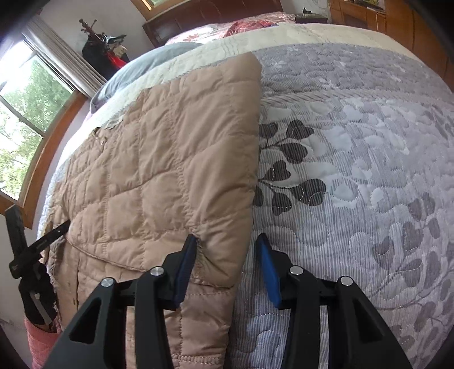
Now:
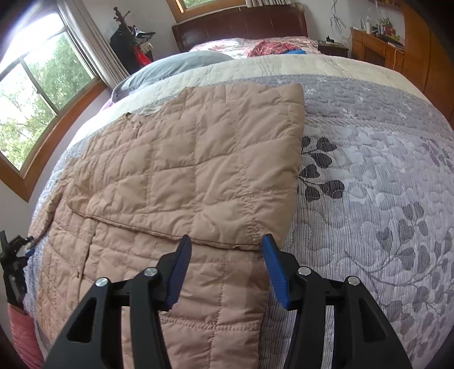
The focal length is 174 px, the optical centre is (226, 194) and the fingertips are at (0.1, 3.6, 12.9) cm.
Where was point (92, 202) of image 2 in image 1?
[69, 232]
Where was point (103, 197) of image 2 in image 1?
[75, 227]
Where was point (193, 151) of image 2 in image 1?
[137, 169]
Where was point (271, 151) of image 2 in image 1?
[208, 165]
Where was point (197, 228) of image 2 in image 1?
[148, 258]
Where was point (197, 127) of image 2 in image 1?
[138, 138]
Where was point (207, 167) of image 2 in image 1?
[150, 188]
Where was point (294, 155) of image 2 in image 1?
[240, 163]
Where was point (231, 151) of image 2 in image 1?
[170, 167]
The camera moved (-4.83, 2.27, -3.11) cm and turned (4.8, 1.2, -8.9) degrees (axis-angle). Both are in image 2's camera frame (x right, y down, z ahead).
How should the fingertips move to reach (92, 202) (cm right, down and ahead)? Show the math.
Match in image 1: (69, 232)
Lens distortion: too large to triangulate
Depth by eye ≈ 21.9 cm
Right of the camera ≈ -21.6 cm
Down from the camera ≈ 1.4 cm
From the fingertips = (right, down, depth) − fingertips = (-21.6, 1.4, 21.9) − (0.1, 3.6, 12.9) = (-21.7, -2.2, 9.0) cm
Would closing now pinch that exact spot? no
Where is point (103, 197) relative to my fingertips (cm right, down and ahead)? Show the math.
Match in image 1: (75, 227)
Lens distortion: too large to triangulate
Depth by eye ≈ 21.2 cm
Right of the camera ≈ -18.2 cm
Down from the camera ≈ 0.5 cm
From the fingertips = (right, down, depth) − fingertips = (-18.2, 0.5, 21.2) − (0.1, 3.6, 12.9) = (-18.3, -3.1, 8.3) cm
Would closing now pinch that exact spot? no
